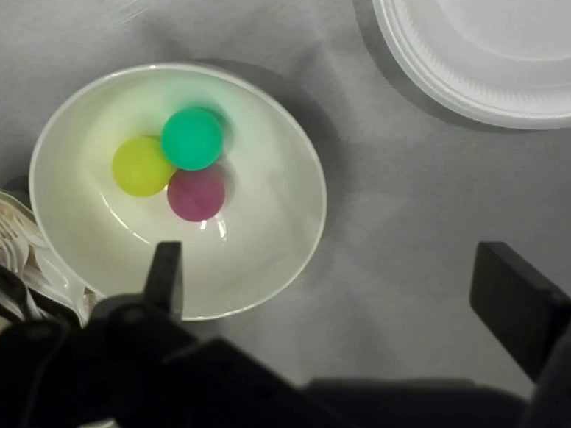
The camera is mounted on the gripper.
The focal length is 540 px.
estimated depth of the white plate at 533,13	31.7 cm
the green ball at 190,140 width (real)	3.9 cm
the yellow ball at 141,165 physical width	3.6 cm
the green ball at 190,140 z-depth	33.9 cm
